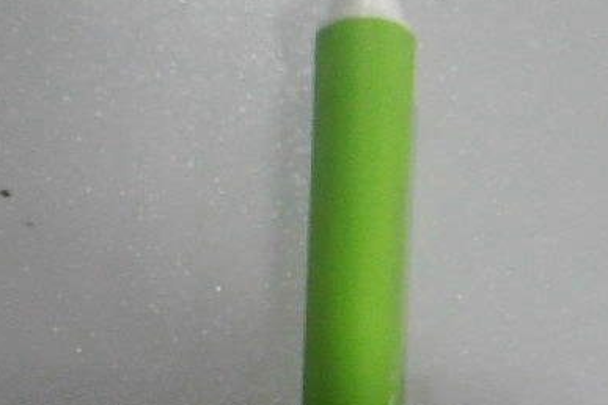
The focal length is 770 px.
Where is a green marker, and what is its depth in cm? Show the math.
Location: (365, 69)
Edges: (306, 314), (403, 318)
Apparent size = √((403 − 306)² + (318 − 314)²) = 97 px
True size ≈ 1.4 cm
Distance from the camera = focal length × true size ÷ apparent size = 770 × 1.4 ÷ 97 = 11.1 cm
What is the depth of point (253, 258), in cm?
12.7
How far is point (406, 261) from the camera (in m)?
0.126
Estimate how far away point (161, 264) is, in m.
0.125
